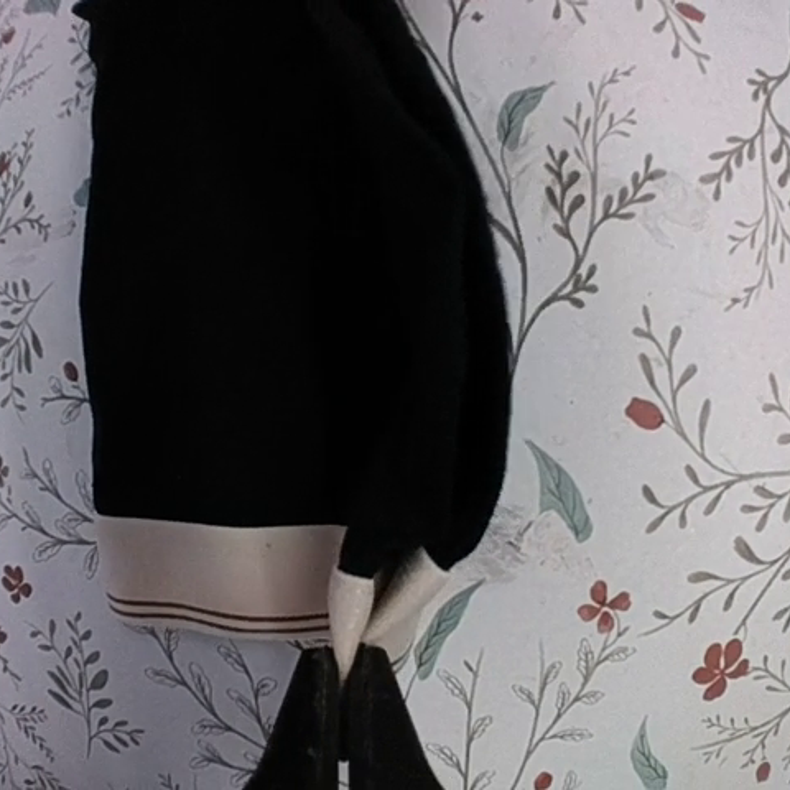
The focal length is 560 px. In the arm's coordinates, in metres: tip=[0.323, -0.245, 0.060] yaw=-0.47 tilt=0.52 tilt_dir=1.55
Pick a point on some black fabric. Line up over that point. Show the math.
Black fabric: pixel (293, 320)
Spot straight below the gripper: (397, 575)
Offset right in the image ≈ -0.028 m
Offset up in the image ≈ 0.072 m
Image right, in the arm's axes = (cos(yaw), sin(yaw)) = (cos(-0.47), sin(-0.47)) = (0.892, -0.453)
Image up, in the arm's axes = (-sin(yaw), cos(yaw)) = (0.453, 0.892)
Move = offset right × image right + offset up × image up = -0.028 × (0.892, -0.453) + 0.072 × (0.453, 0.892) = (0.008, 0.077) m
Goal = tip + move = (0.323, -0.245) + (0.008, 0.077) = (0.331, -0.168) m
Distance to move = √(0.008² + 0.077²) = 0.077 m
Already lined up (within 0.02 m)? 0.077 ≥ 0.02, so no
